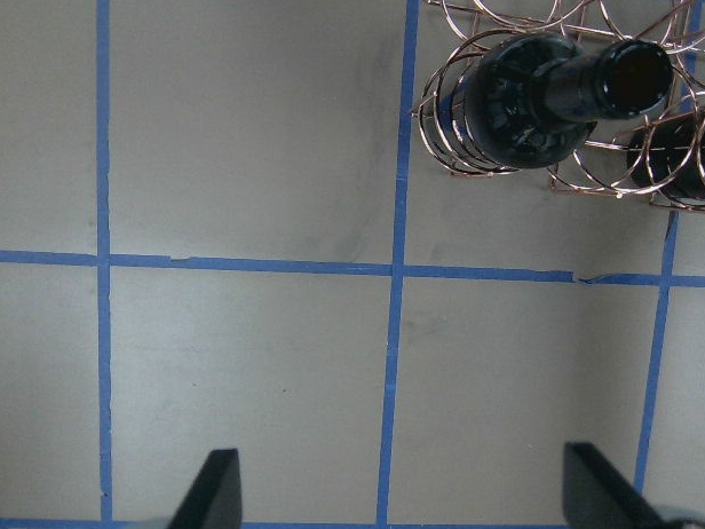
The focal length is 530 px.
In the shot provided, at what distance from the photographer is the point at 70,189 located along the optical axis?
0.429 metres

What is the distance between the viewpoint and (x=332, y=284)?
1.472ft

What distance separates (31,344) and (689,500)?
60.8 cm

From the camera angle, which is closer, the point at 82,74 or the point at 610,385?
the point at 82,74

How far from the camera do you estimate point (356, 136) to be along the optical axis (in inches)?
16.98

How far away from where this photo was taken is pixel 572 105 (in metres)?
0.216

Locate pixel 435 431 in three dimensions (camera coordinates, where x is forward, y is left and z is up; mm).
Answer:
(471, -74, -148)

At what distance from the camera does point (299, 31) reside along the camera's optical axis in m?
0.417

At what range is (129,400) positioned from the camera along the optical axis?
1.500 feet

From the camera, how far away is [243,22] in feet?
1.361

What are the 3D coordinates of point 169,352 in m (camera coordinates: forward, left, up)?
(0.452, 0.155, -0.074)

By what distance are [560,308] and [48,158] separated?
17.44 inches

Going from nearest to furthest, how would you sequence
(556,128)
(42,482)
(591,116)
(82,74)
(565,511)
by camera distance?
1. (565,511)
2. (591,116)
3. (556,128)
4. (82,74)
5. (42,482)

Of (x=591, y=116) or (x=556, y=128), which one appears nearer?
(x=591, y=116)

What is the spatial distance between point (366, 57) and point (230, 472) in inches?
14.30

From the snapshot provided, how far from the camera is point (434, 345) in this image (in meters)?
0.460

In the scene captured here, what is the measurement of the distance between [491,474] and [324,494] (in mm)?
152

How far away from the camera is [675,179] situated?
376 mm

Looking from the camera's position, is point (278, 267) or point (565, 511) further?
point (278, 267)

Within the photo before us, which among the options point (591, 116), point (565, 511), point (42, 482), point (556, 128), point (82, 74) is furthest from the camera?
point (42, 482)

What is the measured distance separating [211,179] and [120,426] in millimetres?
227

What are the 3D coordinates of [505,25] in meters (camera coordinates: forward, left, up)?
(0.417, -0.122, 0.190)

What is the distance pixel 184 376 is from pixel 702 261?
46.1cm
